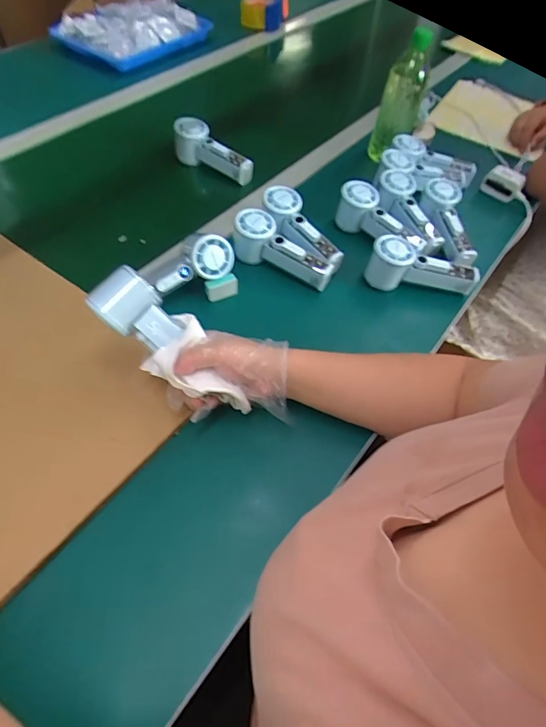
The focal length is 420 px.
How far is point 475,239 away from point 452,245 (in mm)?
109

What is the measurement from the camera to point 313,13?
4.381 ft

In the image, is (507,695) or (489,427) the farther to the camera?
(489,427)

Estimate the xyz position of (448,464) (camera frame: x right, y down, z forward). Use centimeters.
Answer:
(11.5, 6.7, 28.0)

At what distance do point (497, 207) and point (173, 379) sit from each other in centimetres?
66.5

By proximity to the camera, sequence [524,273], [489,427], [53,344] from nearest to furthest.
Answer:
[489,427] < [53,344] < [524,273]

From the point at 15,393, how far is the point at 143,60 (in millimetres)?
912

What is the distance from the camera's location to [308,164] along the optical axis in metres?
0.805

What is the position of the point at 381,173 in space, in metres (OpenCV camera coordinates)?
(0.174, -0.305, 0.681)

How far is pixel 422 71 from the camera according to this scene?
696mm

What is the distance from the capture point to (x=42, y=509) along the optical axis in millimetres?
507

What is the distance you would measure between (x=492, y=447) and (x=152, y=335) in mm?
322

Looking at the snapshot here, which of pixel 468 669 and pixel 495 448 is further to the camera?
pixel 495 448

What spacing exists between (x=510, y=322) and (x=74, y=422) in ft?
2.773

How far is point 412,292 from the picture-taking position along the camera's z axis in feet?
2.041

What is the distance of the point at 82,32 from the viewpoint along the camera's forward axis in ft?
3.146

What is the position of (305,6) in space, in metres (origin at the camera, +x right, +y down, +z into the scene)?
(0.098, -1.059, 1.259)

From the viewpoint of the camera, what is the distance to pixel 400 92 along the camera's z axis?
712mm

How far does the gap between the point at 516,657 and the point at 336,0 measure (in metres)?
1.990

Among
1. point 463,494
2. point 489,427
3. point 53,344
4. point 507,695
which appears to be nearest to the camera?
point 507,695

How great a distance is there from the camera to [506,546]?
0.205m

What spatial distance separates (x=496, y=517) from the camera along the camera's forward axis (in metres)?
0.229
